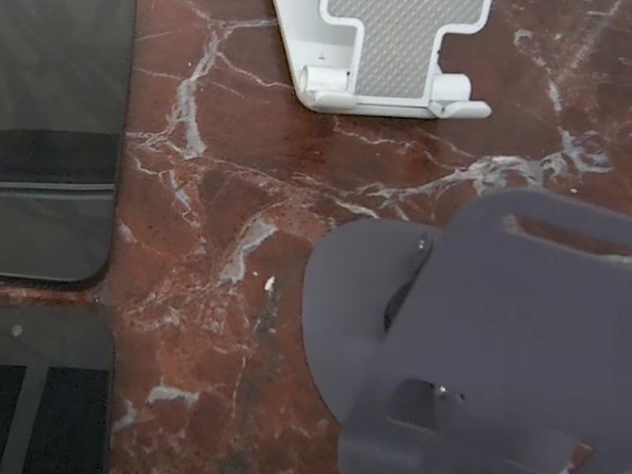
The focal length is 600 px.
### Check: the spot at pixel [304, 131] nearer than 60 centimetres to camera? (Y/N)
Y.

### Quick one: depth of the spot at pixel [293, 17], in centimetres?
The spot at pixel [293, 17] has a depth from the camera of 27.8 centimetres.

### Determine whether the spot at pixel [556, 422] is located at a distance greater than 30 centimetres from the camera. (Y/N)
N.

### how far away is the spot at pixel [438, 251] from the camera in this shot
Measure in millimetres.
From the lens, the spot at pixel [438, 251] is about 135 millimetres away.

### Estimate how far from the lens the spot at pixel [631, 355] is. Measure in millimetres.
The camera is separated from the spot at pixel [631, 355] by 147 millimetres.

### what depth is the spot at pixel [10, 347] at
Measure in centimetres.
The camera sees the spot at pixel [10, 347] at a depth of 15.7 centimetres.

